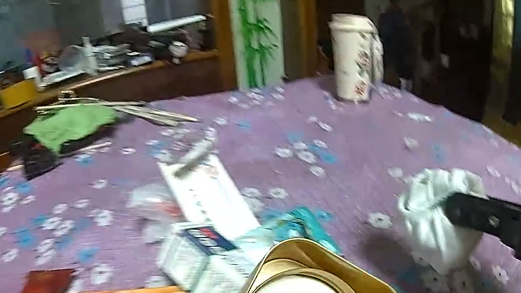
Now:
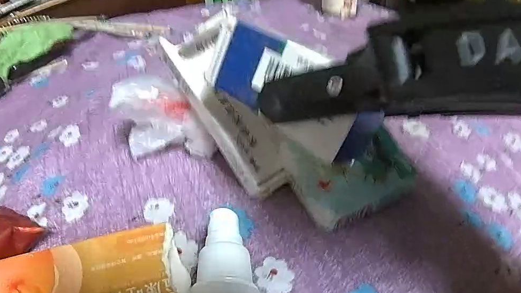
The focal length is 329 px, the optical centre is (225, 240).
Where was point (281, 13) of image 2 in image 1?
[300, 100]
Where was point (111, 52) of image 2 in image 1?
[146, 140]
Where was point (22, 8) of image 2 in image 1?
[74, 78]
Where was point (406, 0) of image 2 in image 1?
[440, 66]
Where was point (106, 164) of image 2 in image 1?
[126, 246]
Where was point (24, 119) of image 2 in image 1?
[70, 194]
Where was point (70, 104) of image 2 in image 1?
[108, 187]
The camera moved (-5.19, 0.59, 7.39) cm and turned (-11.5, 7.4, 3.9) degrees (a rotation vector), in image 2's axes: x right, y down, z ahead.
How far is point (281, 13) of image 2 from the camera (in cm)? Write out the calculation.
In image 1: (300, 100)
Lens distortion: too large to triangulate
Estimated depth ≈ 48.2 cm
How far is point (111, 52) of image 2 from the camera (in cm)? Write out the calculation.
In image 1: (146, 140)
Lens distortion: too large to triangulate
Estimated depth ≈ 38.3 cm
